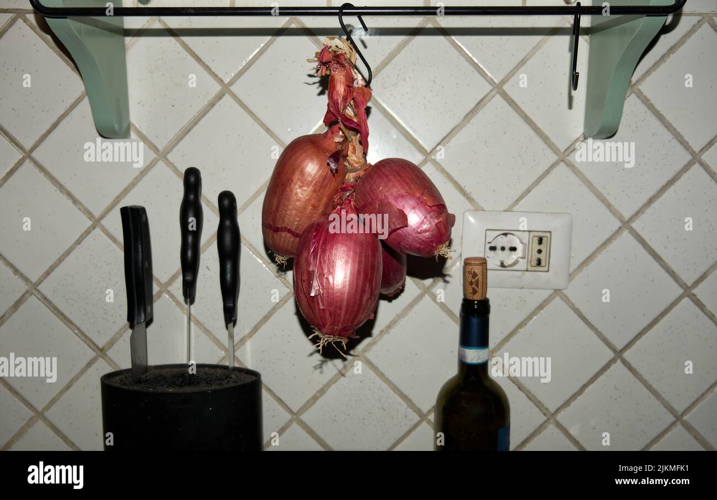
How far do you reckon the black knife block at column 183, row 409 is from the red onion at column 337, row 277 in cm? Format: JSON
Answer:
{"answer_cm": 21.2}
How far do you reckon the black knife handle at column 228, row 254 is from the wine bottle at column 472, row 382 in cm? Format: JSON
Answer:
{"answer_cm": 29.6}
How far do you reckon the hanging onion bunch at column 348, row 196 is from point column 155, row 137 in cm? Format: JSON
Answer:
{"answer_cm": 26.1}
How far do you reckon point column 287, row 374 is from point column 138, row 410 in cm? Format: JSON
Answer:
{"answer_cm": 18.6}
Where along the depth axis is the black knife handle at column 228, row 254, counting from the camera in cm? Format: JSON
Answer:
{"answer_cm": 79.9}
Depth estimate for the black knife block at column 183, row 409, please. Measure in cm. Format: JSON
Answer:
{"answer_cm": 72.4}
How far does the camera sit from the hanging onion bunch in cm? Format: JSON
Answer:
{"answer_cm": 70.8}
